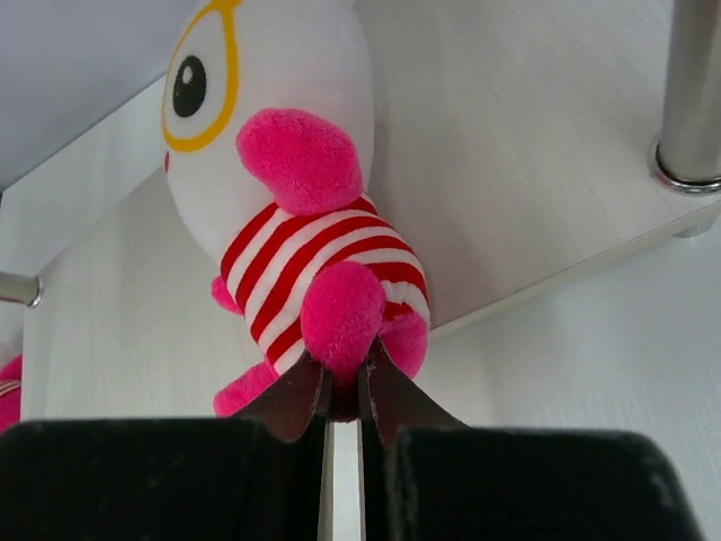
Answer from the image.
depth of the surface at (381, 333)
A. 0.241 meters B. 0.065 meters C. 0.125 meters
C

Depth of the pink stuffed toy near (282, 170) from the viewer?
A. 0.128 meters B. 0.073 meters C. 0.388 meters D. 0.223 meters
A

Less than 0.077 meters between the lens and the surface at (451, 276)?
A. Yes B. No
B

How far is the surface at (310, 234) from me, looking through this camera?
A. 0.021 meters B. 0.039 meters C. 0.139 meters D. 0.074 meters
C

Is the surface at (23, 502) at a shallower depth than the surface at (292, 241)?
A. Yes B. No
A

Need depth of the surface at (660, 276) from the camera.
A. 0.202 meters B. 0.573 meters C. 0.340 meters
A

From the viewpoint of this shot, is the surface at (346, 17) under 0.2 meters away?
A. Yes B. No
A

